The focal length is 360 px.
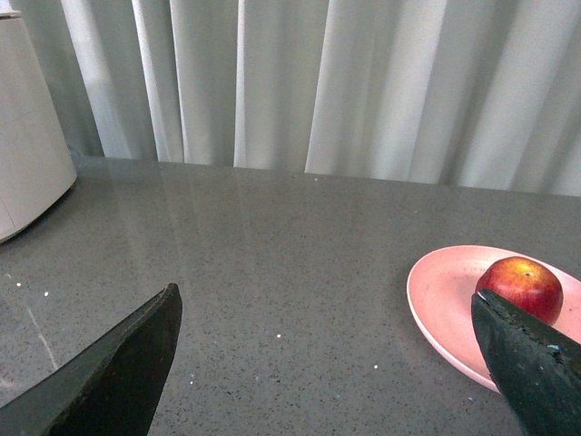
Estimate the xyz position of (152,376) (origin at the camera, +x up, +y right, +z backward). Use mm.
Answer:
(-36, -32, -84)

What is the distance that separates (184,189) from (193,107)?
0.159 metres

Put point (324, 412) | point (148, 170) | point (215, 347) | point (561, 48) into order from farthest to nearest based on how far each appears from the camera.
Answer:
point (148, 170)
point (561, 48)
point (215, 347)
point (324, 412)

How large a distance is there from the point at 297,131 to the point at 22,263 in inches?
19.90

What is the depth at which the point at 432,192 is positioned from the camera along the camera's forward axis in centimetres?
68.1

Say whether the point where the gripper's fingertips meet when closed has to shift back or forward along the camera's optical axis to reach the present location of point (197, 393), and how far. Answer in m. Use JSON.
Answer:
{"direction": "forward", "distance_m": 0.229}

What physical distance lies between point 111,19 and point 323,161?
18.40 inches

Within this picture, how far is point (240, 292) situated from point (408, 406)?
8.78 inches

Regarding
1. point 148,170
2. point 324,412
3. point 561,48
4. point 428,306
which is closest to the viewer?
point 324,412

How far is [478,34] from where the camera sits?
1.871 ft

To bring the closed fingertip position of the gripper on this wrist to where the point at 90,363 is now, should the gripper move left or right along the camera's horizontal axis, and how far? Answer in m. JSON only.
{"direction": "left", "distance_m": 0.047}

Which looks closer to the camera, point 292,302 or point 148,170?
point 292,302

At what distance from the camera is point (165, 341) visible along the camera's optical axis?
9.0 centimetres

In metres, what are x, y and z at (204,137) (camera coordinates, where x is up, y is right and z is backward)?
(0.175, -0.175, -0.741)

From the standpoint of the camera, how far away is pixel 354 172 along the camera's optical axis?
2.466ft

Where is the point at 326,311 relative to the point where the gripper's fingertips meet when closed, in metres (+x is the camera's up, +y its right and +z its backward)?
(-0.080, 0.033, -0.318)

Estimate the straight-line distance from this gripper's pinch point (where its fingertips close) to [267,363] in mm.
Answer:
285

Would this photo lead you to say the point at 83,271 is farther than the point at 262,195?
No

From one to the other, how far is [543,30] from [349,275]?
48.2cm

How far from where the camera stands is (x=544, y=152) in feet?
2.190

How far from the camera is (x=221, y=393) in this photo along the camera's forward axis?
0.331 m

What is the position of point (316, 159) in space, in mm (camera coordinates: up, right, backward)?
(128, 53, -727)

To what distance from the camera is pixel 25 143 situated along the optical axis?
0.532 meters

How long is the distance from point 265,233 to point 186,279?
0.468 ft

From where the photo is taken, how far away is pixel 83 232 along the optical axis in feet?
1.836

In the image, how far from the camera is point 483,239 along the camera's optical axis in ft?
1.786

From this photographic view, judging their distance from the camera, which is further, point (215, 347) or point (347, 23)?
point (347, 23)
